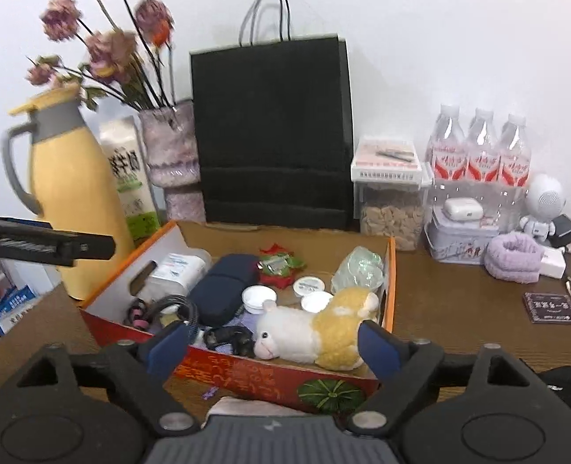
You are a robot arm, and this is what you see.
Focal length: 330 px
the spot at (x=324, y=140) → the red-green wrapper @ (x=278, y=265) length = 190 millimeters
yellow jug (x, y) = (x=73, y=197)
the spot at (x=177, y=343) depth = 115 millimeters
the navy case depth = 394 millimeters
